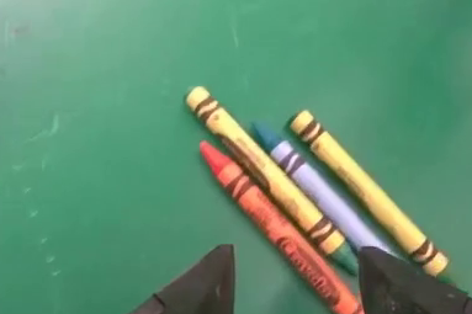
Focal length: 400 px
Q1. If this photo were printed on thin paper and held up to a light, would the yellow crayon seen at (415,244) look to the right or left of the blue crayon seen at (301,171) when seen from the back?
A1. Left.

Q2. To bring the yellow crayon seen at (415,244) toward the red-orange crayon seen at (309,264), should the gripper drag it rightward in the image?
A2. No.

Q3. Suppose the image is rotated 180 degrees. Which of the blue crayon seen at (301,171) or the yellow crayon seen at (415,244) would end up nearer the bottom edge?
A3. The blue crayon.

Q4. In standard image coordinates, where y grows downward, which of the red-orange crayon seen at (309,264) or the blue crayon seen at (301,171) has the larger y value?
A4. The red-orange crayon.

